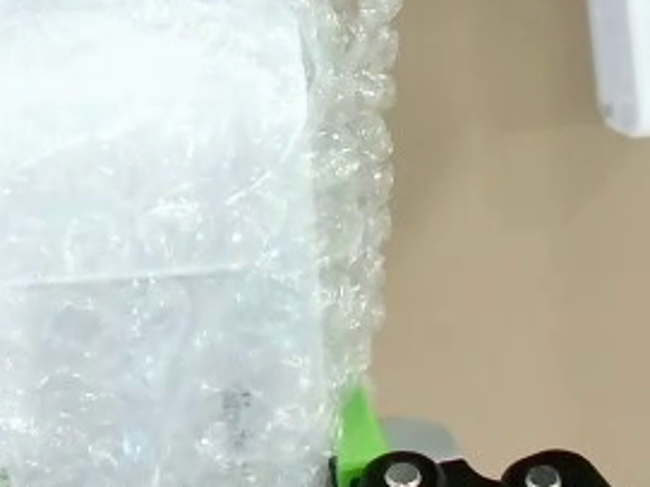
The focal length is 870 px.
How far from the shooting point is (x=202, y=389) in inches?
4.27

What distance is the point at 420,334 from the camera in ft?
1.798

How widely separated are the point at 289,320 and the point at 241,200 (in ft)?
0.056

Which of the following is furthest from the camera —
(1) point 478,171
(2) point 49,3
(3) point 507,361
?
(3) point 507,361

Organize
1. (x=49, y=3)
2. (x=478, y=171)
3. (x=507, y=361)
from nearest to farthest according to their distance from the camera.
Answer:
(x=49, y=3), (x=478, y=171), (x=507, y=361)

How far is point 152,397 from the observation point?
0.108m

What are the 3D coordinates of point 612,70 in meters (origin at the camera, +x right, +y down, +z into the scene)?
(0.167, -0.094, 0.477)

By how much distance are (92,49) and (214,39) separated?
1.4 centimetres

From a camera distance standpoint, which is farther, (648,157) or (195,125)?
(648,157)

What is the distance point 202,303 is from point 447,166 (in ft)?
1.400

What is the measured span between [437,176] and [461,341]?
109mm

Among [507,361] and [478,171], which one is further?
[507,361]

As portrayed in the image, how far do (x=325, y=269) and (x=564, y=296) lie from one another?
1.535 feet

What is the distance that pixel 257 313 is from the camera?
10.6 cm

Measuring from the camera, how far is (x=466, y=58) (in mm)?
501

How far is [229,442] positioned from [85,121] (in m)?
0.046

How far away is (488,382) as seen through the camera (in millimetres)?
562

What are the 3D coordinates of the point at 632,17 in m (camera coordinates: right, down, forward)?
(0.165, -0.113, 0.431)

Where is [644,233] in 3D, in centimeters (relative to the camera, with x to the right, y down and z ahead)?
(20.7, -0.2, 54.1)

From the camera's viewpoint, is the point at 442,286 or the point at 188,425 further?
the point at 442,286

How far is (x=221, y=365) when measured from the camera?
0.353 feet

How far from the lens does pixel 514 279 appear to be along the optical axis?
542 millimetres

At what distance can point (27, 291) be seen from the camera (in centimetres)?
10.0
